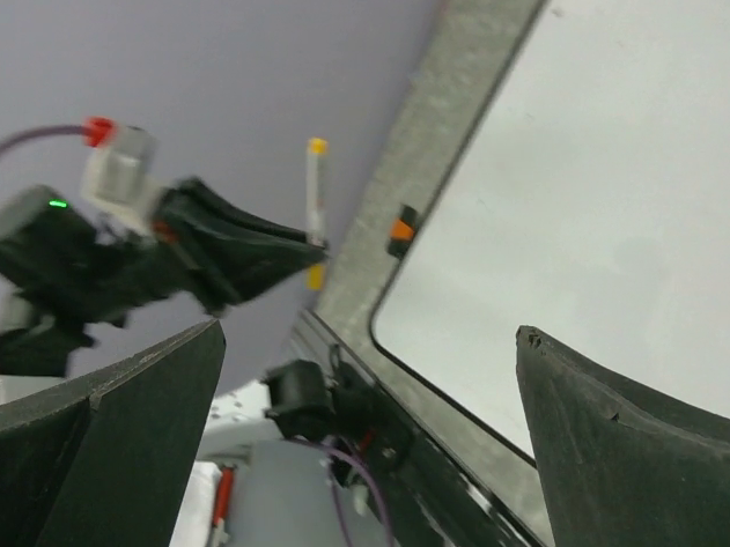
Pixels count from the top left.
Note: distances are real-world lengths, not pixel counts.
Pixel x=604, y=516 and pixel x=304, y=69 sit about 81.3 cm from each other.
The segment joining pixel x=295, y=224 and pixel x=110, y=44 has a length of 36.9 cm.
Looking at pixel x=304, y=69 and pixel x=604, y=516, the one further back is pixel x=304, y=69.
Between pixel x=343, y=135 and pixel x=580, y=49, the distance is 55.4 cm.
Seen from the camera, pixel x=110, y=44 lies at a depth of 67.3 cm.
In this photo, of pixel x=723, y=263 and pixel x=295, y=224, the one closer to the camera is pixel x=723, y=263.
